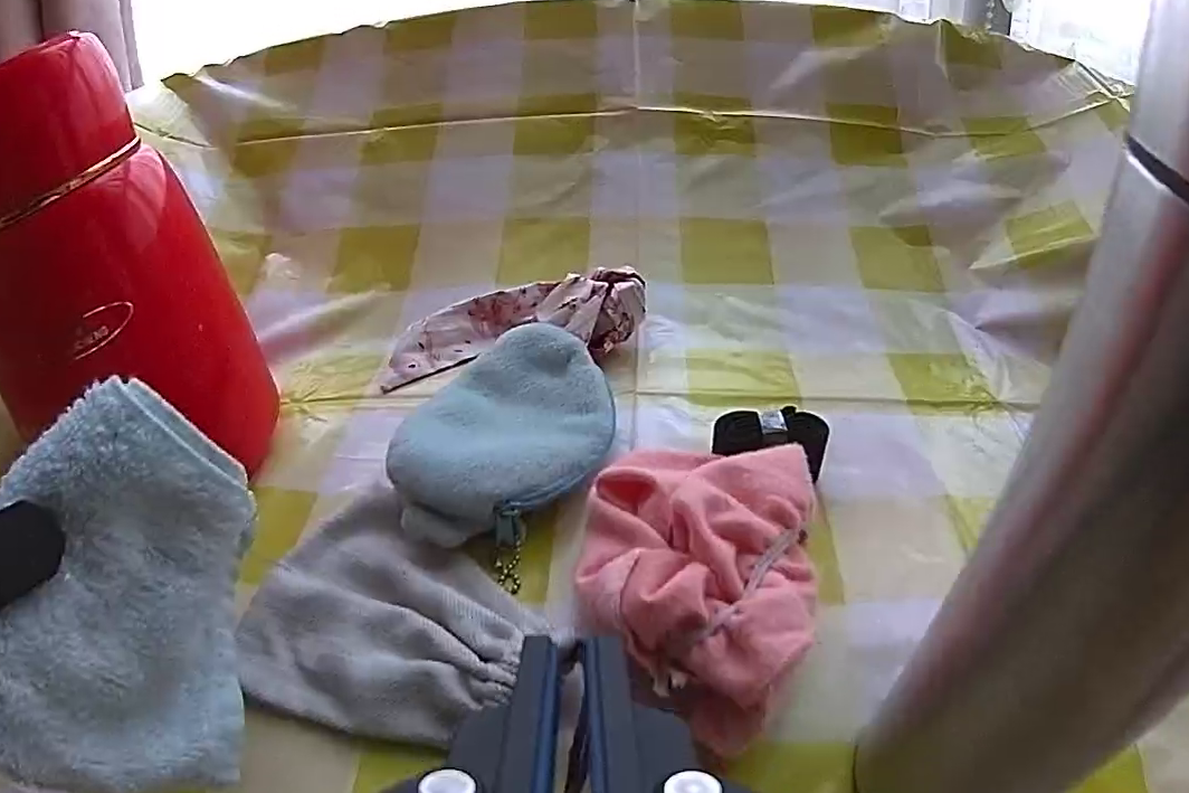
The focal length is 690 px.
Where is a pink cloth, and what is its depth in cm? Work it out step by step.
Position in the image: (693, 562)
Opposite edges: (582, 604), (815, 598)
Size in the image = sqrt((815 - 582)^2 + (604 - 598)^2) = 233 px
Physical size ≈ 7.2 cm
Distance = focal length * physical size / size in the image = 690 * 7.2 / 233 = 21.3 cm
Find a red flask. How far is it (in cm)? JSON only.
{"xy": [92, 264], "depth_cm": 21.3}
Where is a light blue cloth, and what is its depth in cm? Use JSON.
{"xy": [104, 683], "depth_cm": 12.8}
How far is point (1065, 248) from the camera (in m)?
0.326
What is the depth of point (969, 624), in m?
0.125
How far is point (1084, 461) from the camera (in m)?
0.085
